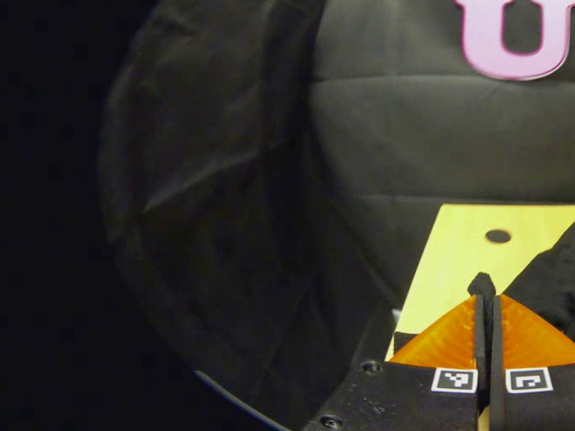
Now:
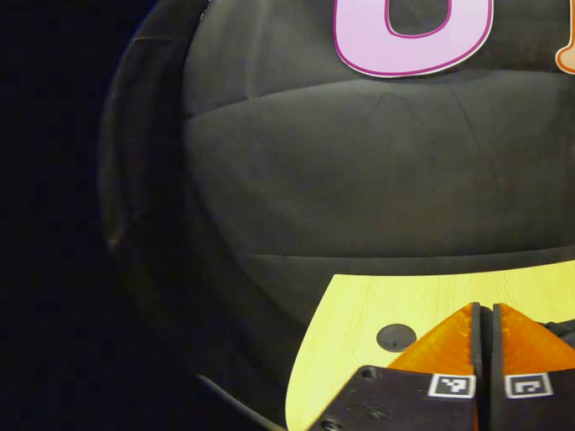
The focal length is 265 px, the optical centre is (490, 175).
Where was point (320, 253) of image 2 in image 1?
[422, 195]
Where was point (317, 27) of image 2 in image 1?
[444, 34]
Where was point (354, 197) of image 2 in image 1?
[465, 153]
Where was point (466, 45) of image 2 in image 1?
[550, 65]
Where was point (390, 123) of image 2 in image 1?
[499, 108]
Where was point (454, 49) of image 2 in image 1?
[543, 67]
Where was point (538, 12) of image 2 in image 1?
out of view
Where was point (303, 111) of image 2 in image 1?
[435, 93]
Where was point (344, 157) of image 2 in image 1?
[463, 126]
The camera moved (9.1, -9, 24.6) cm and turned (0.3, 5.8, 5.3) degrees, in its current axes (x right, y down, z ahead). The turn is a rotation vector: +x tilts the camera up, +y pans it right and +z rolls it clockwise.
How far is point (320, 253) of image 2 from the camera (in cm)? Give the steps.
Same point in image 1: (422, 195)
Lens distortion: too large to triangulate
Estimated depth ≈ 42.7 cm
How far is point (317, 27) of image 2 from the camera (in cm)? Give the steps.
Same point in image 1: (444, 34)
Lens distortion: too large to triangulate
Estimated depth ≈ 29.6 cm
